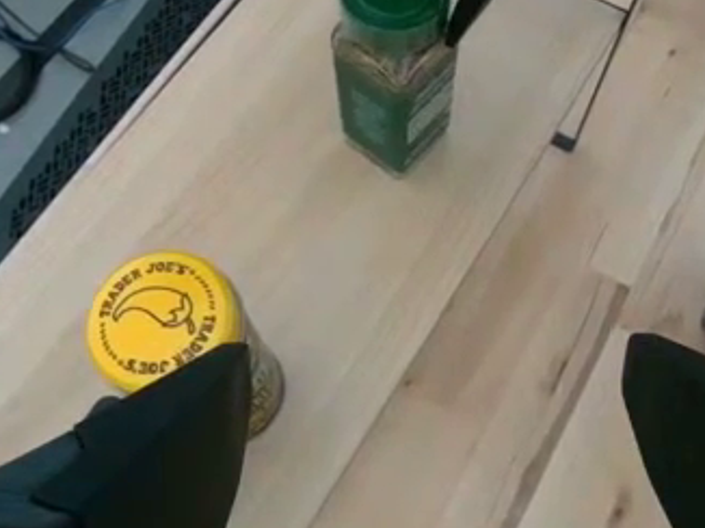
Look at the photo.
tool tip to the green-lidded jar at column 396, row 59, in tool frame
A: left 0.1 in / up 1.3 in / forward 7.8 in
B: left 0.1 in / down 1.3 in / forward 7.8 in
A

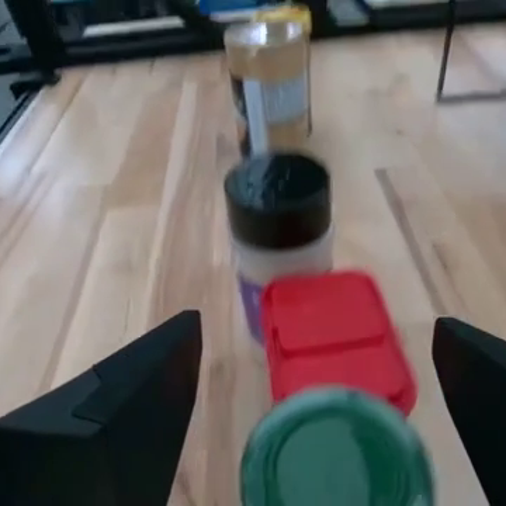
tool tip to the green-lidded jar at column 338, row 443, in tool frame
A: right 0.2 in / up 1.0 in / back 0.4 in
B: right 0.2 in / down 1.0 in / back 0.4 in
B

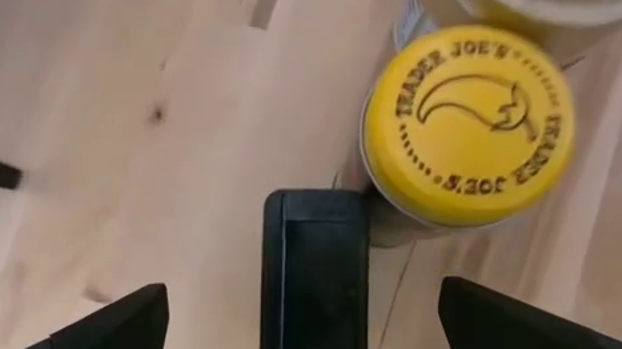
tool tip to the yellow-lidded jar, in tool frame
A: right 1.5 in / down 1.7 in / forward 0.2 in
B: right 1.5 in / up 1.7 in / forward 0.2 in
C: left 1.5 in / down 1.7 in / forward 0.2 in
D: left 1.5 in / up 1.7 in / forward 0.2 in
B

